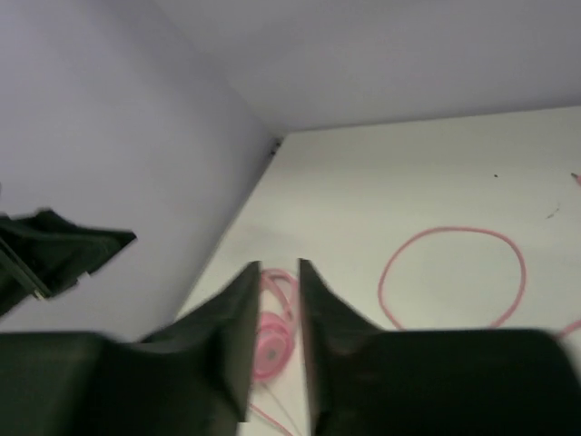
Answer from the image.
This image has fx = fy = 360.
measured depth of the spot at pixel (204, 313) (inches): 3.5
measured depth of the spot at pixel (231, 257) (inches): 32.2
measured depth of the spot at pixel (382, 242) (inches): 23.1
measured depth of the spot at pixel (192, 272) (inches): 35.5
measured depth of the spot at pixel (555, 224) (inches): 17.4
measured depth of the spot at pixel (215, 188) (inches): 36.0
